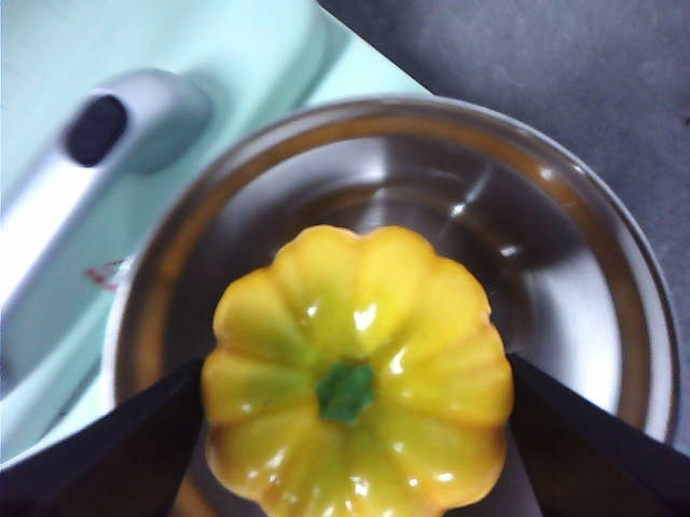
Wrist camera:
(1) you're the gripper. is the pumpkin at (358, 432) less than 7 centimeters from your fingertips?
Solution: yep
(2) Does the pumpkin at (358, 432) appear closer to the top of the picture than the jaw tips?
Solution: nope
